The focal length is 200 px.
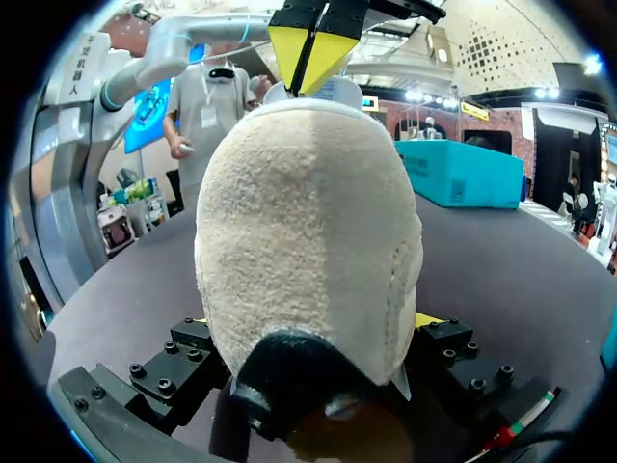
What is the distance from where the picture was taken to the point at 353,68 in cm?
396.6

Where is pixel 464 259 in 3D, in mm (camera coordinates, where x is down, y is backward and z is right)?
(26, -191, 163)

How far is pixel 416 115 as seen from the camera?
4226 millimetres

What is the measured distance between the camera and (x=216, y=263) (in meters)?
0.053

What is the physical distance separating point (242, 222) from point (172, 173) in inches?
73.85

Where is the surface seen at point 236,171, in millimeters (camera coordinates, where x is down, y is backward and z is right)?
(-19, -52, -24)

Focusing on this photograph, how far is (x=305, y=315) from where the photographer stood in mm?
49

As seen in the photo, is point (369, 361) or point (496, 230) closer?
point (369, 361)

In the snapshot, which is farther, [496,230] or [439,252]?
[496,230]

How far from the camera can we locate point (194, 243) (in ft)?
0.879

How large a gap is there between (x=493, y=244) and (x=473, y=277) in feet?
0.360

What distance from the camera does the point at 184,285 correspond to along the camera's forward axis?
0.171 metres

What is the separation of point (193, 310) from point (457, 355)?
18.4cm

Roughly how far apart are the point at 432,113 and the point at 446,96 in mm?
793

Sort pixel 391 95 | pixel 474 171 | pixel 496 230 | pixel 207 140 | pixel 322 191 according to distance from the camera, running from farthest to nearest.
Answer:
pixel 391 95 → pixel 207 140 → pixel 474 171 → pixel 496 230 → pixel 322 191

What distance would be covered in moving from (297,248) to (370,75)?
6001 mm

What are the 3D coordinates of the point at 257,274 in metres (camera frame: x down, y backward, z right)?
(0.010, -0.050, -0.017)

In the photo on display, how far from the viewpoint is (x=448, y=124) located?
159.96 inches

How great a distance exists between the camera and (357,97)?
12.4cm

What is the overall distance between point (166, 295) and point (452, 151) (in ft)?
1.649

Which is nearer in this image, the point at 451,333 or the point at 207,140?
the point at 451,333

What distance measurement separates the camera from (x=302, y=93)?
0.240ft

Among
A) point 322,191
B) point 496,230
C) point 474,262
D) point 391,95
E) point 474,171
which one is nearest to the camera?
point 322,191
